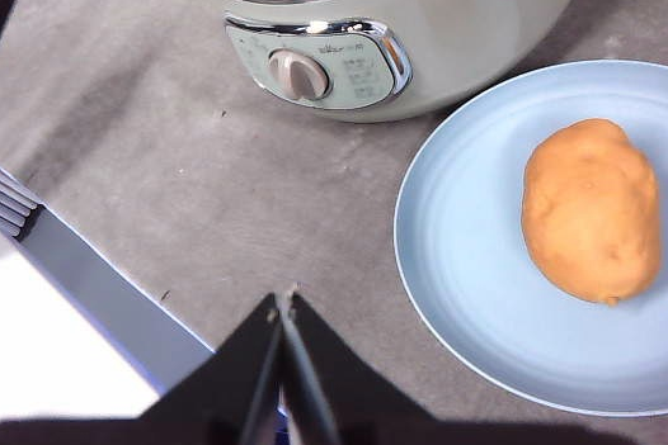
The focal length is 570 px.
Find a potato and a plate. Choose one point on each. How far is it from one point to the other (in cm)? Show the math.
Potato: pixel (591, 204), depth ~ 26.6 cm
Plate: pixel (565, 351), depth ~ 29.2 cm
Gap across the image ~ 7.5 cm
Depth gap = 29.2 - 26.6 = 2.6 cm
Straight-line distance = sqrt(gap across the image**2 + depth gap**2) = sqrt(7.5**2 + 2.6**2) = 7.9 cm
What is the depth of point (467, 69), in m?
0.34
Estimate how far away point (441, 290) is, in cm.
32.9
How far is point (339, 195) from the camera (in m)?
0.39
